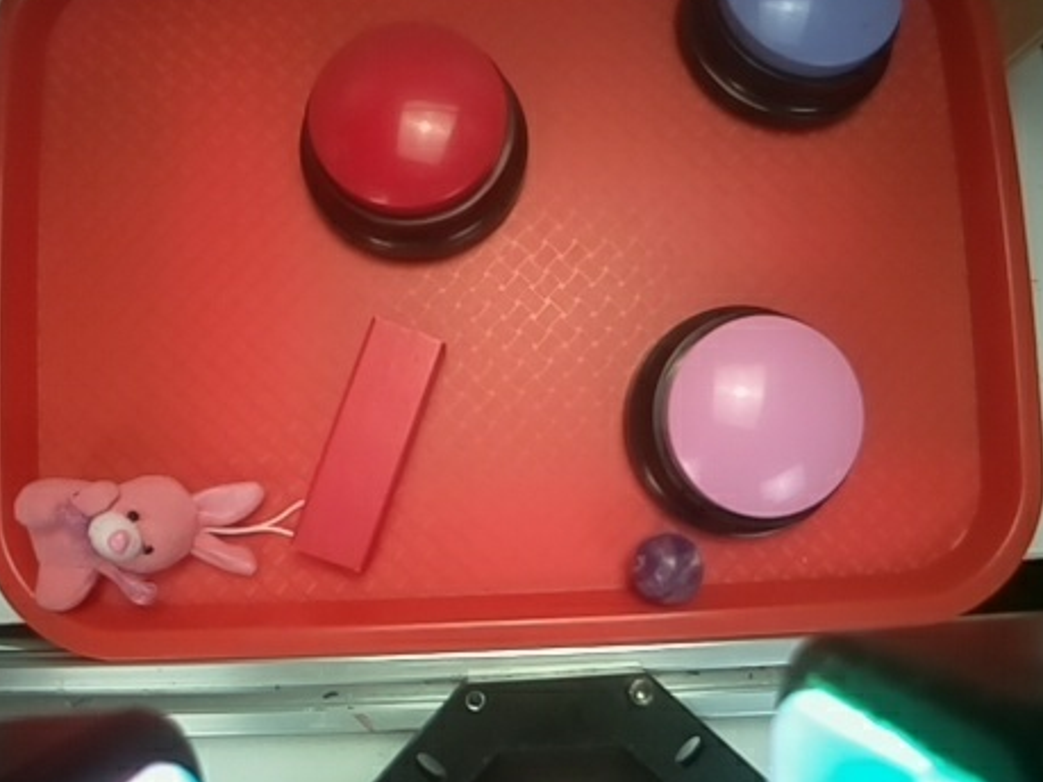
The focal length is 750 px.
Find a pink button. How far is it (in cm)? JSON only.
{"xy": [766, 405], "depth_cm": 25.6}
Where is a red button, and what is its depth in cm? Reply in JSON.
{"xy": [407, 121], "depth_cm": 25.6}
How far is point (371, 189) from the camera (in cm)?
26.1
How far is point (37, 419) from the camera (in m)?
0.286
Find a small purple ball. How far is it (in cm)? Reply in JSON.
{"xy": [669, 560], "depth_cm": 26.8}
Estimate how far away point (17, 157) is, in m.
0.283
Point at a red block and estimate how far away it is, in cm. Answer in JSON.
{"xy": [382, 408], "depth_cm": 27.5}
